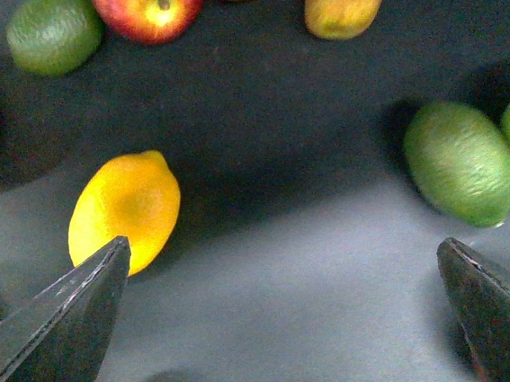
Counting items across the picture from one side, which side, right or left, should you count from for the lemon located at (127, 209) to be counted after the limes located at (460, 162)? right
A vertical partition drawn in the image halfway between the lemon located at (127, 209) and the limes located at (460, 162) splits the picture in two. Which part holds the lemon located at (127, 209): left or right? left
